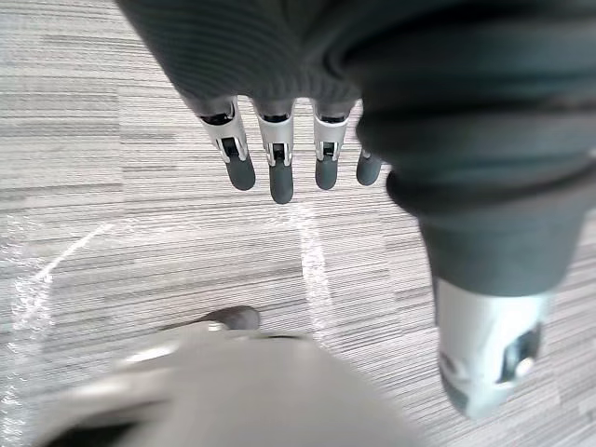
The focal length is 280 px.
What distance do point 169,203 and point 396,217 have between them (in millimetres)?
481

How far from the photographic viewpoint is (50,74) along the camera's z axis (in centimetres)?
44.3

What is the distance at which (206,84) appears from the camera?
3.25 inches

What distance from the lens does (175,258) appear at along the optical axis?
46.9 cm

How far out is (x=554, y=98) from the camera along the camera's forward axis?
0.04 m

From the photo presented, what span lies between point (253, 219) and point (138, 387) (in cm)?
34.7

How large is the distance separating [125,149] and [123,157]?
0.01 m

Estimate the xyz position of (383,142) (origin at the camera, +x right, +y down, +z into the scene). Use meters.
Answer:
(0.016, -0.019, 0.059)

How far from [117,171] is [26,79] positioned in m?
0.20

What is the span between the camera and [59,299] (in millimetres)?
416

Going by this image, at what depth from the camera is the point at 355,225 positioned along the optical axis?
617mm

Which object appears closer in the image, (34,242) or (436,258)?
(436,258)

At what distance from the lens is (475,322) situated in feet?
0.22

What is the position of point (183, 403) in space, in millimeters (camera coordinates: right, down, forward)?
(-79, 111, 180)

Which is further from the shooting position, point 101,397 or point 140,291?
point 140,291

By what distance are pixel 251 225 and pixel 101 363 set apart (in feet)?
1.03

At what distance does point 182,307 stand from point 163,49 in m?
0.46

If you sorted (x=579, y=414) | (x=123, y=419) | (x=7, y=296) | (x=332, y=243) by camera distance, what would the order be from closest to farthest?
(x=123, y=419) < (x=7, y=296) < (x=332, y=243) < (x=579, y=414)

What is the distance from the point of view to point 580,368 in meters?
0.82

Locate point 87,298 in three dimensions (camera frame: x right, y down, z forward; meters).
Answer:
(-0.334, 0.102, 0.427)

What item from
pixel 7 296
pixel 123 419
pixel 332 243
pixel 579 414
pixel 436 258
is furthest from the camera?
pixel 579 414

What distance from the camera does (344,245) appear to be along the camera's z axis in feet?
1.98

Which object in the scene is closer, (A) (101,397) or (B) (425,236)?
(B) (425,236)
